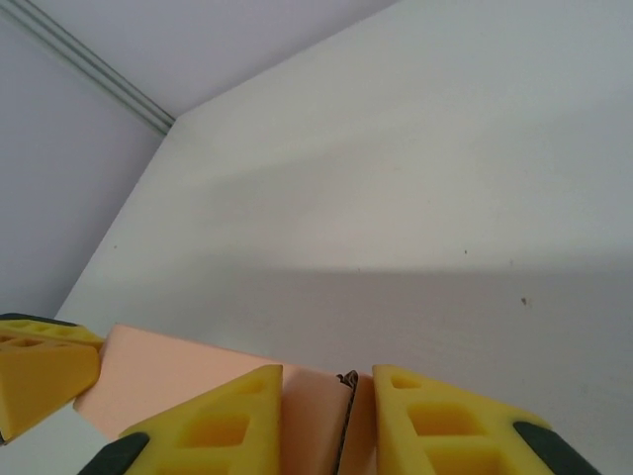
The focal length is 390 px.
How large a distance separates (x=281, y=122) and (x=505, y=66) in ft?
0.778

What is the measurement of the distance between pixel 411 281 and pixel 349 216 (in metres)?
0.079

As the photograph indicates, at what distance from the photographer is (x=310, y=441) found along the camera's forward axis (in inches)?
3.25

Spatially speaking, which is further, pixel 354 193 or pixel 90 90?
pixel 90 90

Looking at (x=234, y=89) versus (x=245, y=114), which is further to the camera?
(x=234, y=89)

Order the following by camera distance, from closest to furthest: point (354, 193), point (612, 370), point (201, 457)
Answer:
point (201, 457)
point (612, 370)
point (354, 193)

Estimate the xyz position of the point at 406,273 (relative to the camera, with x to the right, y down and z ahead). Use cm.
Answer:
(5.0, 2.1, 22.0)

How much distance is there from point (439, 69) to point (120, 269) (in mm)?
449

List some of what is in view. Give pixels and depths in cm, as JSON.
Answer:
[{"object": "box", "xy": [159, 361], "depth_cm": 14.1}]

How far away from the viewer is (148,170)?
0.673m

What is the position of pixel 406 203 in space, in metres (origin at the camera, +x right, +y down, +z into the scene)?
(0.056, -0.022, 0.248)

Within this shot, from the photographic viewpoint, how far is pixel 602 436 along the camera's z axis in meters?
0.132

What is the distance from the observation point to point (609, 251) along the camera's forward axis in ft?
0.523

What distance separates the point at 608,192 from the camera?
172 millimetres

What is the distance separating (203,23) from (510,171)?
46.0 cm

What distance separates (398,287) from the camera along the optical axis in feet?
0.716

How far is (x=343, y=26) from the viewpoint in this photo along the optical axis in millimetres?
437

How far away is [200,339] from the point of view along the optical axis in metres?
0.315
